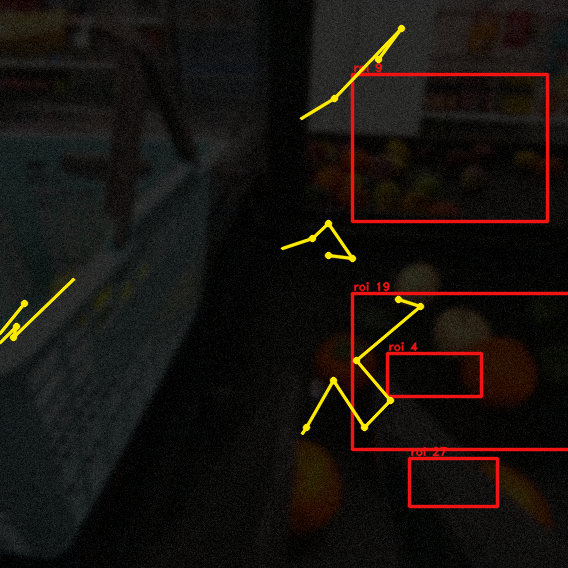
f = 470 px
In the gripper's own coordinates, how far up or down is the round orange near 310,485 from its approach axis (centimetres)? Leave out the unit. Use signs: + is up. -33.3
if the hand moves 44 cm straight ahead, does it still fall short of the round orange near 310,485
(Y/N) N
